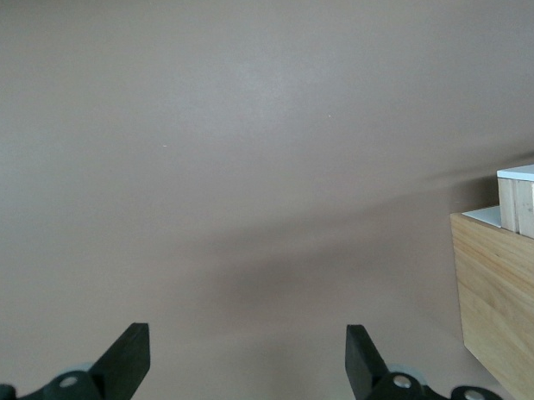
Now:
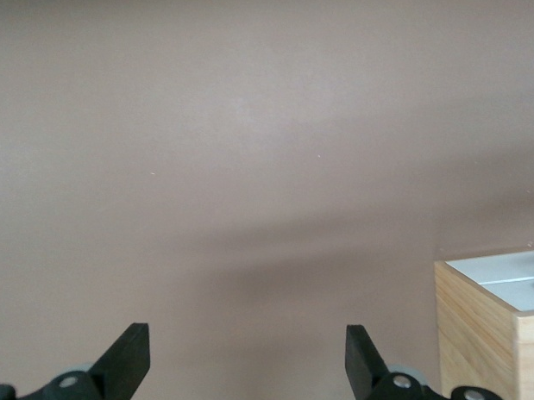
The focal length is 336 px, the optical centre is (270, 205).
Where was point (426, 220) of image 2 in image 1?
[440, 172]
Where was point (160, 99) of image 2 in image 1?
[166, 68]
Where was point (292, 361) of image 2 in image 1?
[315, 323]
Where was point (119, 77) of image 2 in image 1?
[123, 48]
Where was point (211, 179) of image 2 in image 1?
[223, 146]
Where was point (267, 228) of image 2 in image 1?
[282, 191]
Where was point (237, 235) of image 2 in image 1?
[253, 201]
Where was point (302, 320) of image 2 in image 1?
[322, 281]
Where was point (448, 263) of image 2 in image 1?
[464, 214]
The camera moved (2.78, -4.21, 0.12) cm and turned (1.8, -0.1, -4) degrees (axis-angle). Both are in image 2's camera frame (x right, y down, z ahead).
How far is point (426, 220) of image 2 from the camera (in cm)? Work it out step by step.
Same point in image 1: (440, 172)
Lens distortion: small
With the camera's turn undone = (440, 172) rotated by (-1.8, 0.1, 4) degrees = (442, 195)
Shift in y = 195 - 220 = -25 px
Pixels from centre = 195 - 205 = -10 px
Depth = (focal length · move down - pixels from centre · move ahead) / shift = (336 · (-4.21) - (-10) · 0.12) / (-25) = (-1414.56 - (-1.2)) / (-25) = -1413.36 / (-25) = 56.5 cm
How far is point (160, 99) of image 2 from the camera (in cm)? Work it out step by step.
Same point in image 1: (166, 68)
Lens distortion: small
With the camera's turn undone = (166, 68) rotated by (-1.8, 0.1, 4) degrees = (177, 73)
Shift in y = 73 - 99 = -26 px
Pixels from centre = 73 - 205 = -132 px
Depth = (focal length · move down - pixels from centre · move ahead) / shift = (336 · (-4.21) - (-132) · 0.12) / (-26) = (-1414.56 - (-15.84)) / (-26) = -1398.72 / (-26) = 53.8 cm
